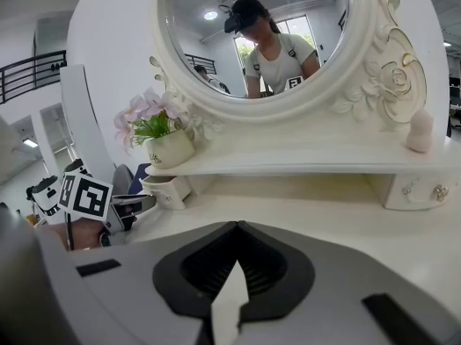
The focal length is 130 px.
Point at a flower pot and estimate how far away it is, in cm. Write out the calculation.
Position in the image: (170, 150)
Endpoints: (165, 135), (175, 165)
Apparent size = sqrt((175 - 165)**2 + (165 - 135)**2) = 32 px
Real size ~ 7.2 cm
Depth = focal length * real size / apparent size = 130 * 7.2 / 32 = 29.2 cm
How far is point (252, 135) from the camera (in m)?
0.309
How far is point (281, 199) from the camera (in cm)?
24.7
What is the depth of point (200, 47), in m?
3.315
